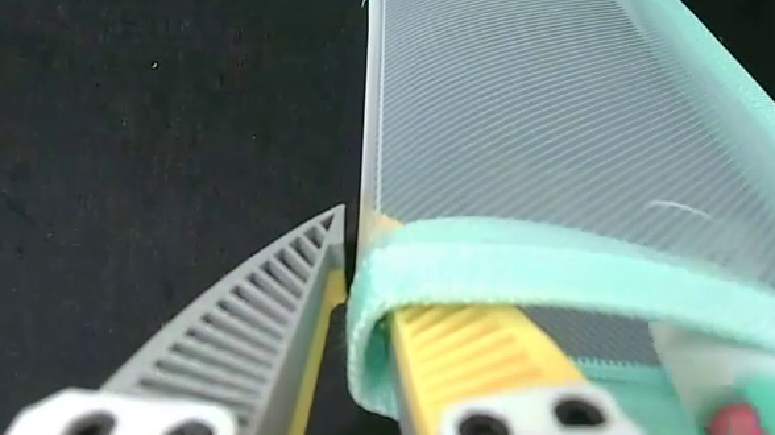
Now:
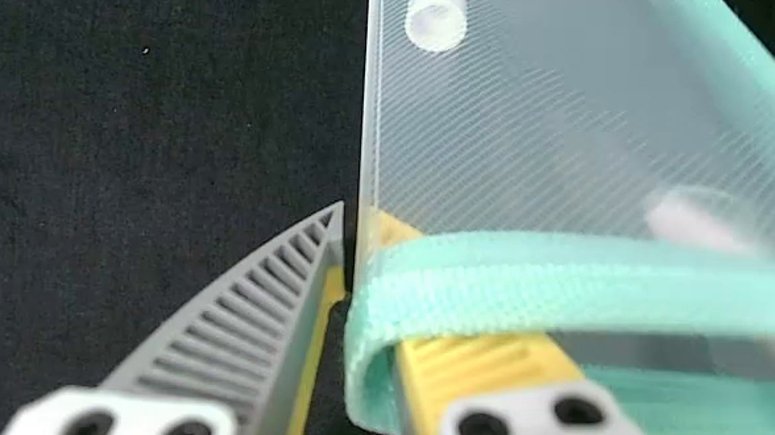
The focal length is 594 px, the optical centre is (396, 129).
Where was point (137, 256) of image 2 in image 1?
[143, 265]
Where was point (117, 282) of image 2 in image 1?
[123, 291]
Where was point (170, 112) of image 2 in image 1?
[178, 125]
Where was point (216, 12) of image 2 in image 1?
[224, 28]
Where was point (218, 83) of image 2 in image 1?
[224, 97]
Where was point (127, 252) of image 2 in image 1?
[133, 261]
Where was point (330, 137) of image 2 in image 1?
[332, 149]
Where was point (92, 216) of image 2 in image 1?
[100, 226]
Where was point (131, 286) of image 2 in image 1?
[136, 295]
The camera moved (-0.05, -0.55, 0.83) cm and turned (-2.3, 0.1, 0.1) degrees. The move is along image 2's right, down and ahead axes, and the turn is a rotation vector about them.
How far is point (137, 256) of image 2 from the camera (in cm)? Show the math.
In image 1: (143, 265)
Lens distortion: small
With the camera's turn undone = (143, 265) rotated by (2.3, -0.1, -0.1) degrees = (144, 241)
Parallax in y = 241 - 256 = -15 px
Pixels from centre = 241 - 129 = 112 px
Depth = (focal length * move down - pixels from centre * move ahead) / parallax = (594 * (-0.55) - 112 * 0.83) / (-15) = (-326.7 - 92.96) / (-15) = -419.66 / (-15) = 28.0 cm
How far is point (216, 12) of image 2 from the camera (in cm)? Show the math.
In image 1: (224, 28)
Lens distortion: small
With the camera's turn undone = (224, 28) rotated by (2.3, -0.1, -0.1) degrees = (221, 4)
Parallax in y = 4 - 12 = -8 px, too small to triangulate
Estimated depth ~ 27.8 cm
